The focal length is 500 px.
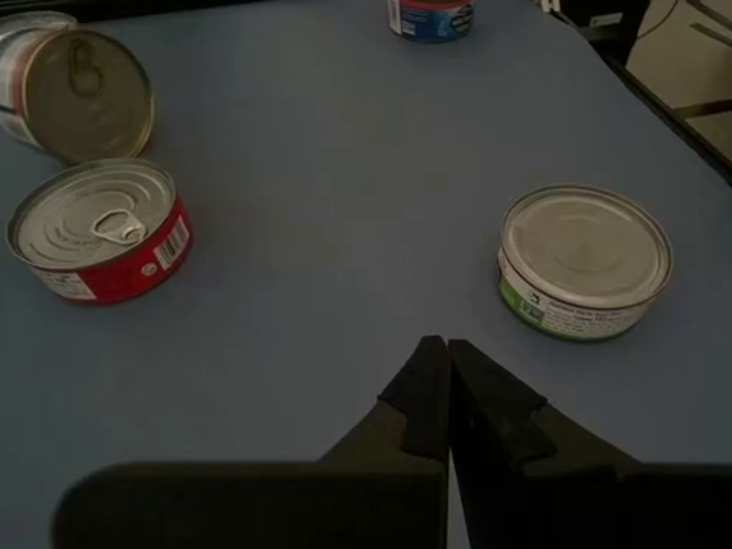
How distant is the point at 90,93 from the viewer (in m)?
0.326

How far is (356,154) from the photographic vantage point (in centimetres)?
34.0

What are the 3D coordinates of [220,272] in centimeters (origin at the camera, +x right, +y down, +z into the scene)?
(-8.0, -0.1, 28.2)

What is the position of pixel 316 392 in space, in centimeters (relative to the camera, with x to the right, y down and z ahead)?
(-2.3, 5.5, 23.3)

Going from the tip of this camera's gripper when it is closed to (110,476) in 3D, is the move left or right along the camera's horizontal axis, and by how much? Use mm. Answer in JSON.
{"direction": "left", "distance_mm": 38}

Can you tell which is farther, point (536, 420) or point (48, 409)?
point (48, 409)

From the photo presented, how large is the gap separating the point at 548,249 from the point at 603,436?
0.297 feet

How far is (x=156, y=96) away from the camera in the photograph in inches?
15.79

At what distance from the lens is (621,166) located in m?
0.317

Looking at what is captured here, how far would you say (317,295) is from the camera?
10.53 inches

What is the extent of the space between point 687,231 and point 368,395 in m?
0.213

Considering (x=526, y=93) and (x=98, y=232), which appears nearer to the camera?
(x=98, y=232)

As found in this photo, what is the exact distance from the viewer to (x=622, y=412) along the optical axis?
215 millimetres

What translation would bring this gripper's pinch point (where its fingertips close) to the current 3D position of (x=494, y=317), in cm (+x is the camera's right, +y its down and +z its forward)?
(4.7, 0.3, 14.3)

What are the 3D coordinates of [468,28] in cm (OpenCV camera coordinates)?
(9.3, -22.2, 43.8)

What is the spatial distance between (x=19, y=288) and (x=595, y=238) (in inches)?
12.17

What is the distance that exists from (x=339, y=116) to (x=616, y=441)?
0.282 m

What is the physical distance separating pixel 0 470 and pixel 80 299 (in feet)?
0.279

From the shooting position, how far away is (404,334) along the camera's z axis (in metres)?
0.249

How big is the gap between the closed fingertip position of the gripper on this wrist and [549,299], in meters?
0.132

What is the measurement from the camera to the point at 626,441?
0.206 m

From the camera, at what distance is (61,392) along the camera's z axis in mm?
242

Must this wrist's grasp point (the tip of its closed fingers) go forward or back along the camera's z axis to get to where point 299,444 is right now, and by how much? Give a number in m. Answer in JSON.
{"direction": "forward", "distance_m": 0.110}

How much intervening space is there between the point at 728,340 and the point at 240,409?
0.791 ft

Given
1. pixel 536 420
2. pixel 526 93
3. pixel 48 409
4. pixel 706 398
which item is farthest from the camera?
pixel 526 93

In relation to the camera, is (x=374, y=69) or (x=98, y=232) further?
(x=374, y=69)

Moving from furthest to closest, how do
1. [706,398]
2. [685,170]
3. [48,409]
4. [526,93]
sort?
[526,93], [685,170], [48,409], [706,398]
